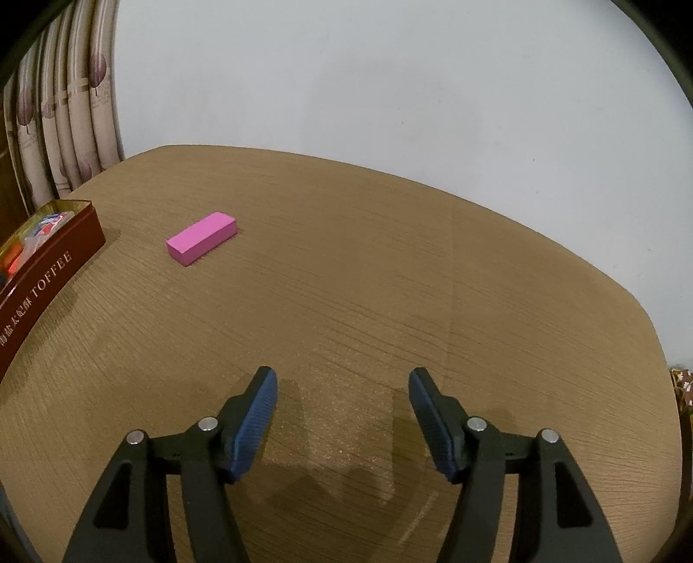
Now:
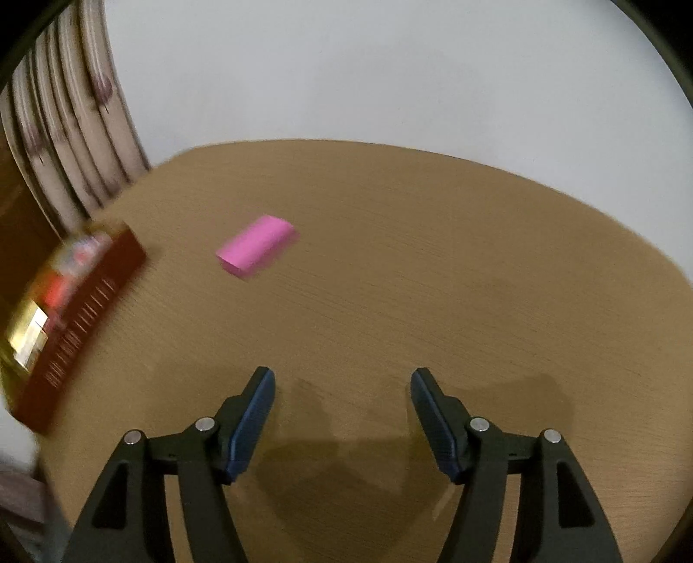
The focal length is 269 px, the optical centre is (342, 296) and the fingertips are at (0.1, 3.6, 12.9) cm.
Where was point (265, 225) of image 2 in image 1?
[216, 219]
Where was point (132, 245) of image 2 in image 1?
[94, 225]
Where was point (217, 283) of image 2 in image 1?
[163, 267]
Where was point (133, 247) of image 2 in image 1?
[94, 227]
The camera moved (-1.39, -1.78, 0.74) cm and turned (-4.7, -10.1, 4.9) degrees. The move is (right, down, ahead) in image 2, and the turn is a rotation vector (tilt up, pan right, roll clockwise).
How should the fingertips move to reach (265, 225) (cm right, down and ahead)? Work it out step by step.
Same point in image 1: (216, 219)
Lens distortion: too large to triangulate
Estimated depth ≈ 22.8 cm
Right of the camera ≈ -6.9 cm
Down from the camera ≈ -6.4 cm
Offset = (right, down, depth) - fingertips = (-6.9, -6.4, 22.8) - (0.1, 3.6, 12.9) = (-7.0, -10.0, 9.9) cm
Is that point where the fingertips would close? no
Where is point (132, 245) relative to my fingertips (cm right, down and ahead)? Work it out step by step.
Same point in image 1: (94, 225)
Lens distortion: too large to triangulate
Estimated depth ≈ 20.6 cm
Right of the camera ≈ -21.3 cm
Down from the camera ≈ -5.2 cm
Offset = (right, down, depth) - fingertips = (-21.3, -5.2, 20.6) - (0.1, 3.6, 12.9) = (-21.4, -8.8, 7.7) cm
Is that point where the fingertips would close? no
